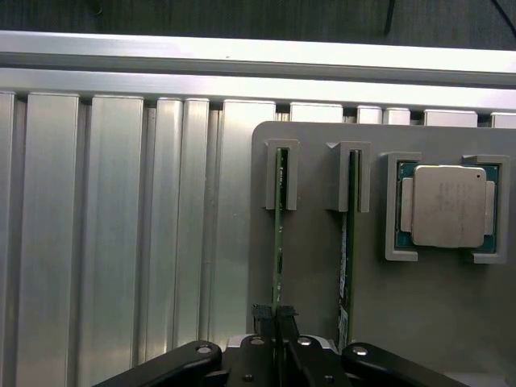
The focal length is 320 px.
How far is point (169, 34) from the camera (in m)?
1.020
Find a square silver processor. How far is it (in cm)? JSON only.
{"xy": [448, 199], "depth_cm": 16.5}
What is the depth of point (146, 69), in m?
0.191
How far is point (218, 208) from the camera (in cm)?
18.6
